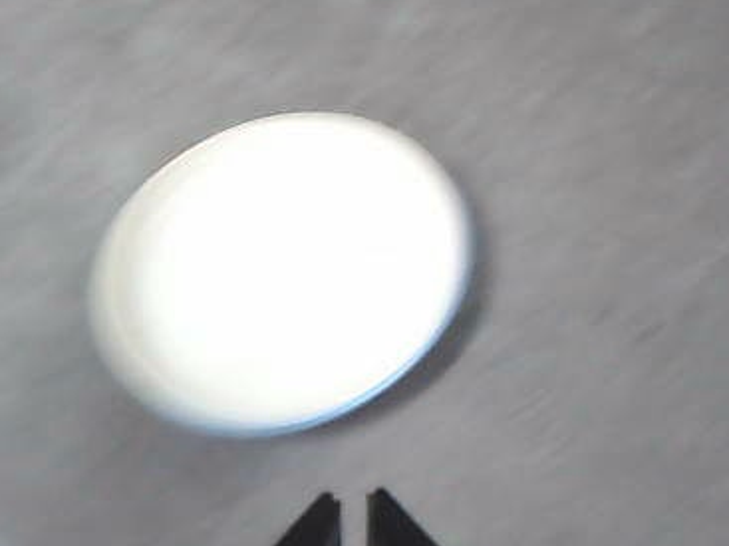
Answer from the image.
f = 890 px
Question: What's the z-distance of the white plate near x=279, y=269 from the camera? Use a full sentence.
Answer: The distance between the lens and the white plate near x=279, y=269 is 20.5 in.

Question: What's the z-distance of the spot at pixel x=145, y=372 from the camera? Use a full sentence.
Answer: The distance between the lens and the spot at pixel x=145, y=372 is 19.3 in.

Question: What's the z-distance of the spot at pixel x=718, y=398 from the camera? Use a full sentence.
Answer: The distance between the lens and the spot at pixel x=718, y=398 is 17.1 in.

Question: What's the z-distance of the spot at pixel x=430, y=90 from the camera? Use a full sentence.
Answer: The distance between the lens and the spot at pixel x=430, y=90 is 23.4 in.

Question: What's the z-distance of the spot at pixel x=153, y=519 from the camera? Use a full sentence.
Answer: The distance between the lens and the spot at pixel x=153, y=519 is 18.0 in.

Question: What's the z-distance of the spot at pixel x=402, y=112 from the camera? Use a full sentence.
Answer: The distance between the lens and the spot at pixel x=402, y=112 is 23.2 in.

